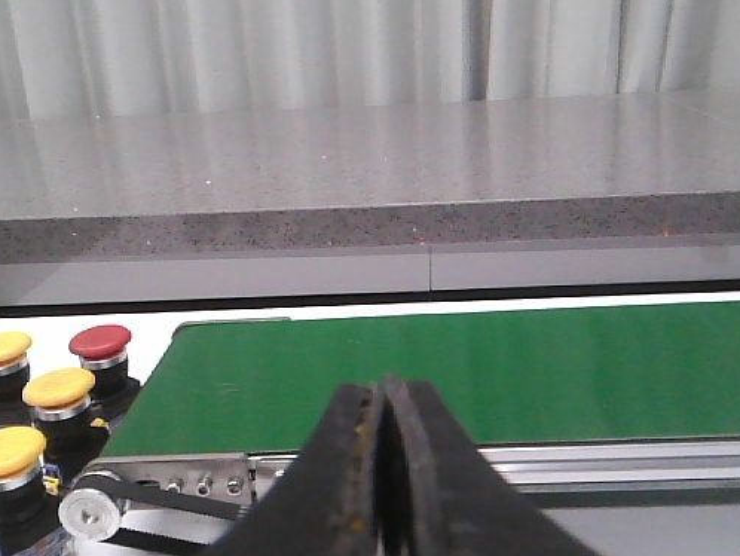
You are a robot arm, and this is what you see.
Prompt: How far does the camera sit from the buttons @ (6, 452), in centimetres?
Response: 35.8

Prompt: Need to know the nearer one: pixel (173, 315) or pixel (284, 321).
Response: pixel (284, 321)

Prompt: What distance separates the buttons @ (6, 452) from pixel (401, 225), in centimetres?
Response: 38.0

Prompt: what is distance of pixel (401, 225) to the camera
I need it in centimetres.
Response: 65.1

